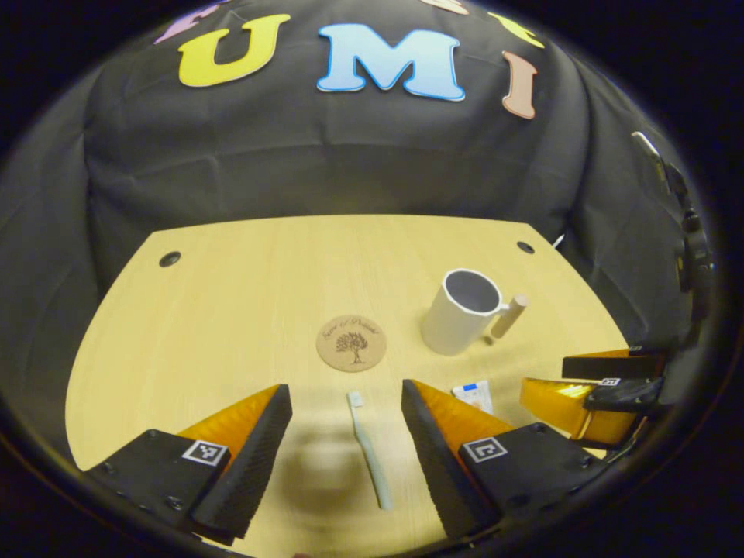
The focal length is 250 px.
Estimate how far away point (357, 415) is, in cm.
25.7
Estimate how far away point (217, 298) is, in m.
0.383
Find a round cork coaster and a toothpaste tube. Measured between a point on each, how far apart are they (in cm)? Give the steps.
Round cork coaster: pixel (349, 335), depth ≈ 34.1 cm
Toothpaste tube: pixel (473, 392), depth ≈ 26.6 cm
Difference in the image plane ≈ 18.1 cm
Depth difference = 34.1 − 26.6 = 7.5 cm
Straight-line distance = √(difference in the image plane² + depth difference²) = √(18.1² + 7.5²) = 19.6 cm
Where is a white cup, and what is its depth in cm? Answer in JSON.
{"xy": [449, 311], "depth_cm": 27.3}
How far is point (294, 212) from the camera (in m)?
0.711
